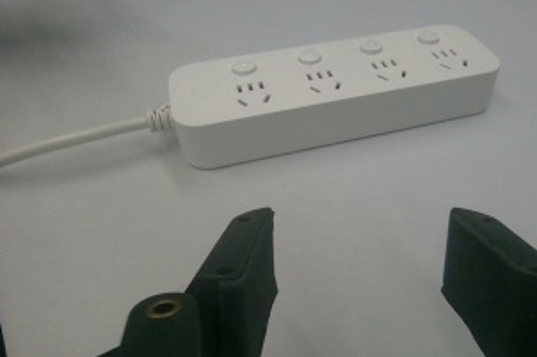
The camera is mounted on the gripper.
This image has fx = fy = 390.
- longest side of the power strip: 20.1 cm.
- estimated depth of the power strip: 21.4 cm.
